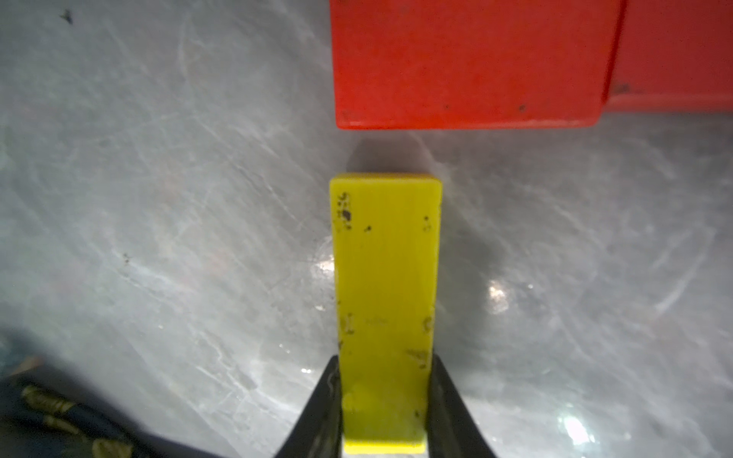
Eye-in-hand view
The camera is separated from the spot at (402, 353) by 7.7 cm.
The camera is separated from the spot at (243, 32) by 7.3 cm.
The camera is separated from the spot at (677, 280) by 7.7 cm.
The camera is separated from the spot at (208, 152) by 8.4 cm.
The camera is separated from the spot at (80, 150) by 9.0 cm.
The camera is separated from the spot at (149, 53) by 7.8 cm.
